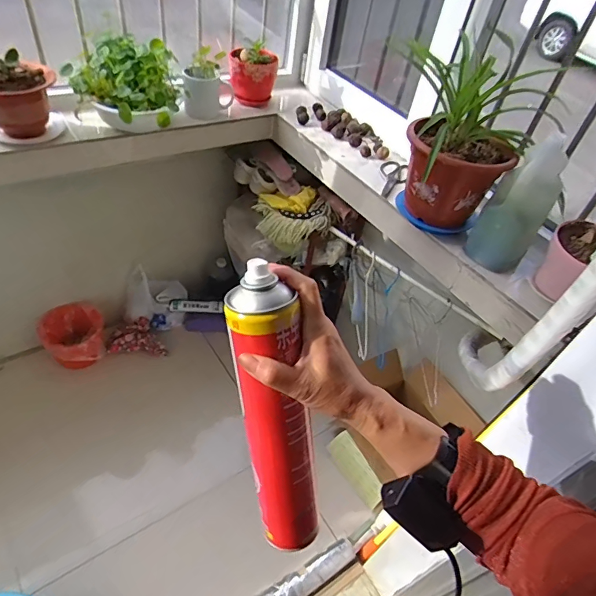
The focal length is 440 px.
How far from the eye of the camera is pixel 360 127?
4.240 ft

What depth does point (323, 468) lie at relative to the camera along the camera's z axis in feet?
4.603

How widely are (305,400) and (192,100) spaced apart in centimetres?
109.5

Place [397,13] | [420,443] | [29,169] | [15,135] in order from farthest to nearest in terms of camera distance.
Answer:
[29,169], [397,13], [15,135], [420,443]

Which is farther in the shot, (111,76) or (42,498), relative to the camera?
(42,498)

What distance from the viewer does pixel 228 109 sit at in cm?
132.6

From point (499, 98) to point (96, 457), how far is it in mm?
2185

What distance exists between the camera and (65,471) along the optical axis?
2.062 meters

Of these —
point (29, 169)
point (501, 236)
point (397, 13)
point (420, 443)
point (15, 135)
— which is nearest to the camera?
point (420, 443)

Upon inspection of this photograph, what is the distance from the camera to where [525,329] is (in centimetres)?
86.1

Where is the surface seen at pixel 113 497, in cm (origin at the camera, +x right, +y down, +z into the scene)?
(-89.5, 97.1, 214.0)

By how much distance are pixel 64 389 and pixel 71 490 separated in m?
0.484

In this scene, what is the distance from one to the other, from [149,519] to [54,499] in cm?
44.5

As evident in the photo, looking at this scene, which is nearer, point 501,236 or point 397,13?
point 501,236

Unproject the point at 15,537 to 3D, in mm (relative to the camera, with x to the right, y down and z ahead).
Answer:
(-1247, 1058, 1949)

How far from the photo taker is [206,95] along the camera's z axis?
3.974ft

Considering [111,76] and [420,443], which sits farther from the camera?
[111,76]

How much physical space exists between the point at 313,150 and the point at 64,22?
84.6 centimetres

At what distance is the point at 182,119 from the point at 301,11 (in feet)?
1.777

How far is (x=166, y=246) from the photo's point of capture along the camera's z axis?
2019 mm

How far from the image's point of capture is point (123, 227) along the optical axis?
1956 millimetres

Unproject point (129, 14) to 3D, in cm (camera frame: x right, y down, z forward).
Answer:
(-79.3, -133.9, 207.9)

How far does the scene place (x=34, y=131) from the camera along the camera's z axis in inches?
41.86
